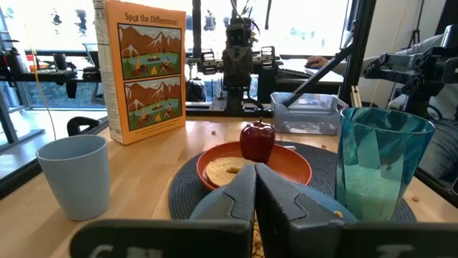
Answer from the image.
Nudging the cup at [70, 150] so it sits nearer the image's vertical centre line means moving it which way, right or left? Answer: right
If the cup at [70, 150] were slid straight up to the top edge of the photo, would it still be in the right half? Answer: no
